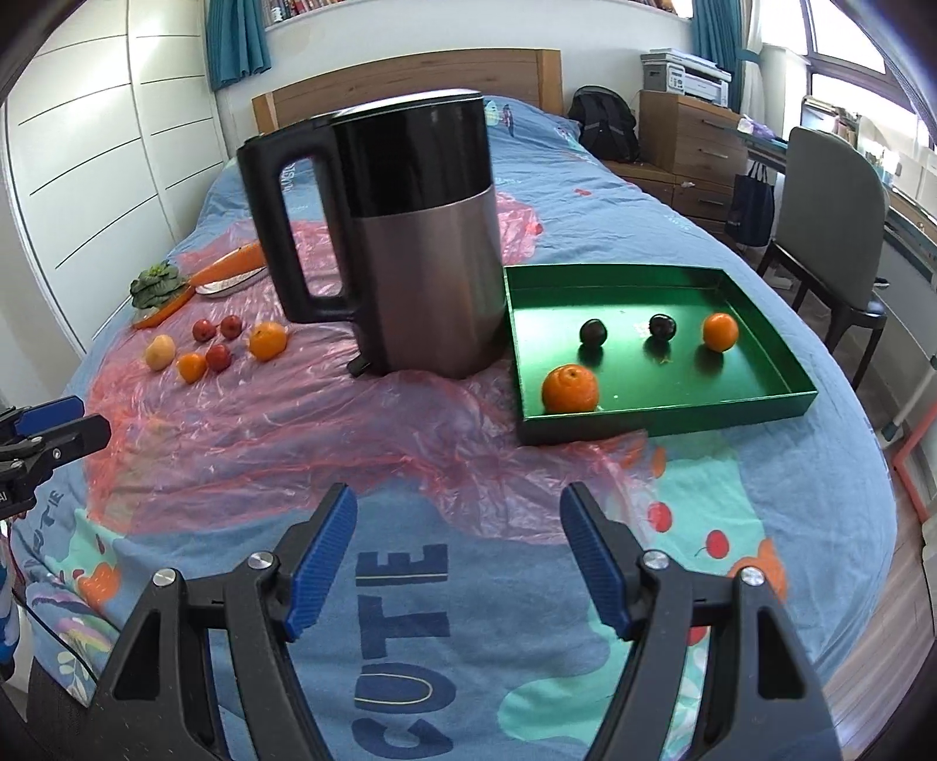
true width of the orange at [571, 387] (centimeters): 4.2
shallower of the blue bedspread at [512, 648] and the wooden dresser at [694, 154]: blue bedspread
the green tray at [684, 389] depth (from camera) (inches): 10.9
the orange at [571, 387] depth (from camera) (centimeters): 24.8
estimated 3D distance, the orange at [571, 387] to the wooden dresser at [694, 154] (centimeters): 175.2
